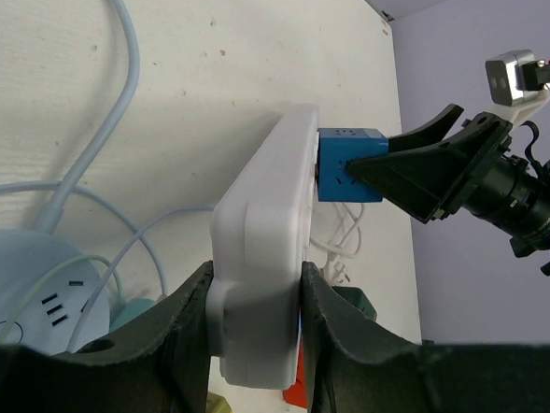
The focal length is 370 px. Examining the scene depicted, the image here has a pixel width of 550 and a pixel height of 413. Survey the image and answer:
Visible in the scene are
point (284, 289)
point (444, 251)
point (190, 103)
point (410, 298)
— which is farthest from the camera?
point (444, 251)

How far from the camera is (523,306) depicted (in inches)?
27.58

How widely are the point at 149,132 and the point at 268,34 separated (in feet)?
0.679

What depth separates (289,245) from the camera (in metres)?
0.115

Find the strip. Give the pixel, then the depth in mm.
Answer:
(263, 249), 115 mm

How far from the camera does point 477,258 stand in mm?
745

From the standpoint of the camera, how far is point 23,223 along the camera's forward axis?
0.658 ft

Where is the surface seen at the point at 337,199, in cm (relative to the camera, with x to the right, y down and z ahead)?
(5.6, -0.6, 32.4)

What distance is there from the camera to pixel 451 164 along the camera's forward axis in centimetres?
28.9

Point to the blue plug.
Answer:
(332,177)

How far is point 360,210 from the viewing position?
553 millimetres

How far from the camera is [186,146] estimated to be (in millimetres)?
297

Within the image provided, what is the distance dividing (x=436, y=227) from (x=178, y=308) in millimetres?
794

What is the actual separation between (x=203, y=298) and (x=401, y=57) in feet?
2.799

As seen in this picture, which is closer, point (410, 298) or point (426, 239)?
point (410, 298)

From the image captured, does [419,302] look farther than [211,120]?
Yes

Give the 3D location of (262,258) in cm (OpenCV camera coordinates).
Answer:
(-0.4, 1.6, 11.6)

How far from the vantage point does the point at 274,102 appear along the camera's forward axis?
399 millimetres

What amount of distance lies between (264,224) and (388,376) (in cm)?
7.4
